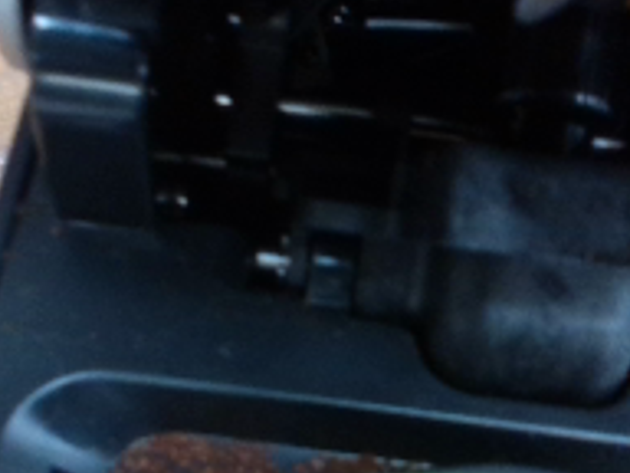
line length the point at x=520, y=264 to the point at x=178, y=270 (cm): 3.5
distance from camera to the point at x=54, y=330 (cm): 10.0
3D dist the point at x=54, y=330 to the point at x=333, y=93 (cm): 4.5
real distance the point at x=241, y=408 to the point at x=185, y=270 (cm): 1.6
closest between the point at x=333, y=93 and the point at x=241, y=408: point at x=241, y=408
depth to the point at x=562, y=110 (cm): 10.7
